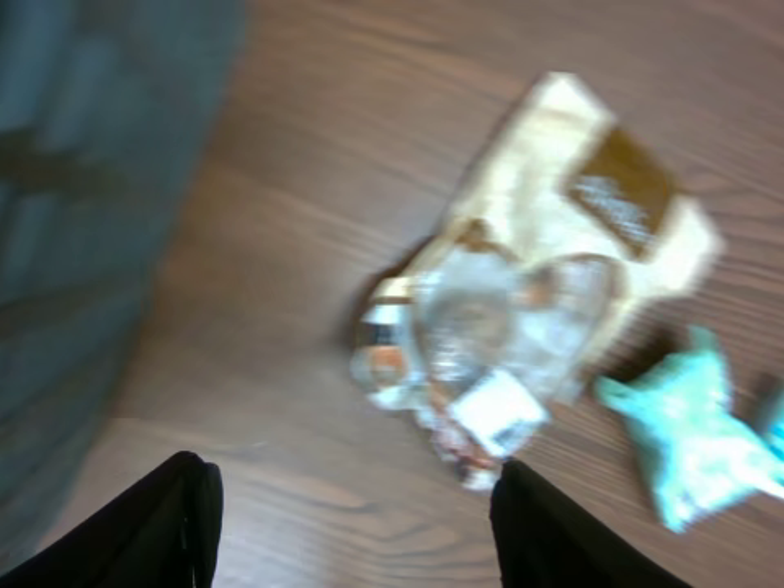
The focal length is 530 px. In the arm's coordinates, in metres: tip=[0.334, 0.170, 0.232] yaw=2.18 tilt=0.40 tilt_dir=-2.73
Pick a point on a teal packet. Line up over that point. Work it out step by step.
Teal packet: pixel (706, 463)
Where the gripper would land: (318, 323)
Error right in the image ≈ 0.244 m
Error up in the image ≈ -0.085 m
Image right, in the arm's axes = (cos(yaw), sin(yaw)) = (cos(2.18), sin(2.18)) = (-0.572, 0.820)
Image up, in the arm's axes = (-sin(yaw), cos(yaw)) = (-0.820, -0.572)
Move = error right * image right + error up * image up = 0.244 * (-0.572, 0.820) + (-0.085) * (-0.820, -0.572) = (-0.070, 0.249) m
Goal = tip + move = (0.334, 0.170) + (-0.070, 0.249) = (0.264, 0.419) m
Distance to move = sqrt((-0.070)^2 + 0.249^2) = 0.259 m
Lined up already (within 0.02 m)? 0.259 >= 0.02, so no
